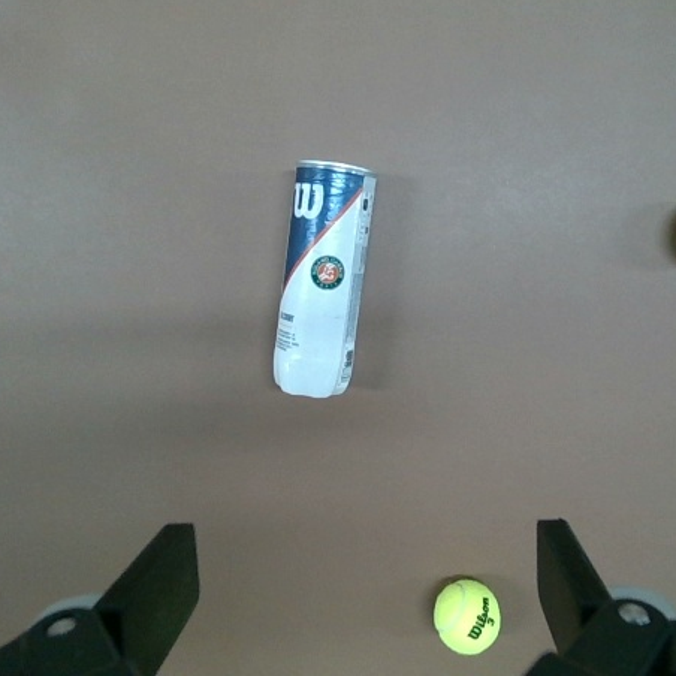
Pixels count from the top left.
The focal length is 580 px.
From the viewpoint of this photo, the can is 50.3 centimetres away.
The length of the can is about 20.8 centimetres.
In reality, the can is 7.0 centimetres wide.
